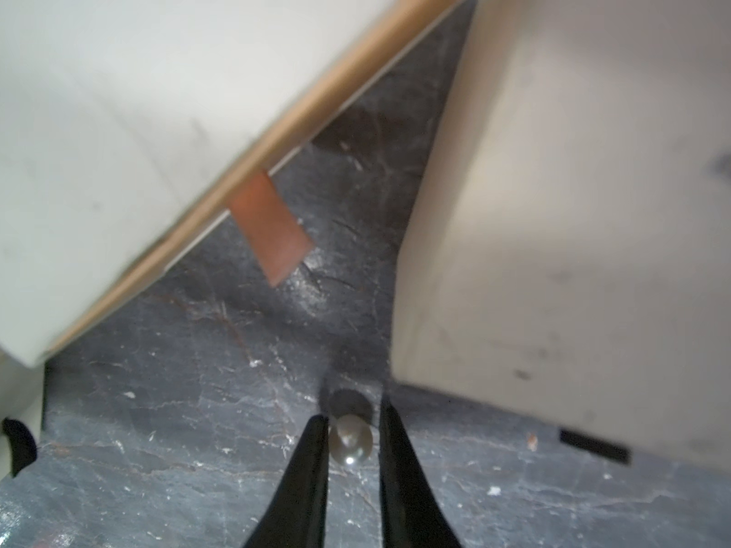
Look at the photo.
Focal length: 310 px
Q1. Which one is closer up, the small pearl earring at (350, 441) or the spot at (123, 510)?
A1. I'd say the small pearl earring at (350, 441).

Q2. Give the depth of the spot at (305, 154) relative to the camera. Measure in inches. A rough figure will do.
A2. 3 inches or so.

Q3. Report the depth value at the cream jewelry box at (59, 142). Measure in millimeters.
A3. Approximately 35 millimeters.

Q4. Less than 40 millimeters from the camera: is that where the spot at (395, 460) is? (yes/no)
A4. No.

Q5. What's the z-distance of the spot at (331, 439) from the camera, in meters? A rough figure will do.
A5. Depth: 0.10 meters.

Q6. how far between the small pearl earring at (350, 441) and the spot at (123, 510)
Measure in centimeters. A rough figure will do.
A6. Somewhere around 15 centimeters.

